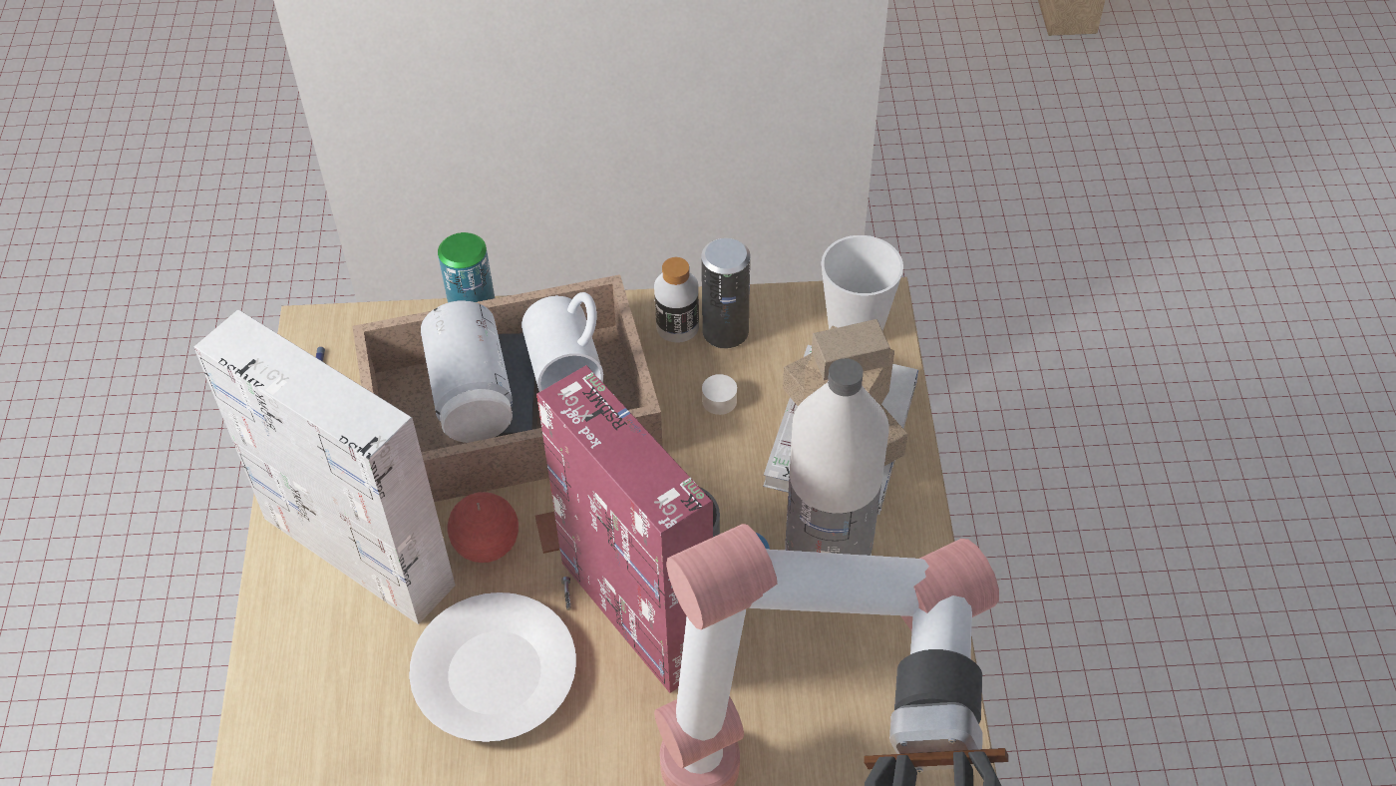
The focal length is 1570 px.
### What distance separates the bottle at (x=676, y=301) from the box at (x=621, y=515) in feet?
1.4 ft

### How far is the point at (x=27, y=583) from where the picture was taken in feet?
8.5 ft

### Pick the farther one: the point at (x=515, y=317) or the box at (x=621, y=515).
The point at (x=515, y=317)

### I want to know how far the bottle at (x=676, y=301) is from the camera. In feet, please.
5.7 ft

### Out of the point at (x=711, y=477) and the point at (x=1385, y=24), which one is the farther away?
The point at (x=1385, y=24)

